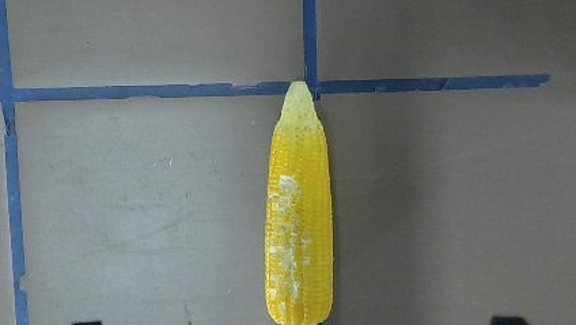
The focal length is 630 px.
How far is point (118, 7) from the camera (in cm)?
48.0
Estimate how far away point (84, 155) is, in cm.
49.5
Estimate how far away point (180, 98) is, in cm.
49.0
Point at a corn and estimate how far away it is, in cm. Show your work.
Location: (298, 283)
Opposite edges: (266, 204), (330, 204)
Apparent size = 330 − 266 = 64 px
Physical size ≈ 5.0 cm
Distance from the camera = focal length × physical size ÷ apparent size = 630 × 5.0 ÷ 64 = 49.2 cm
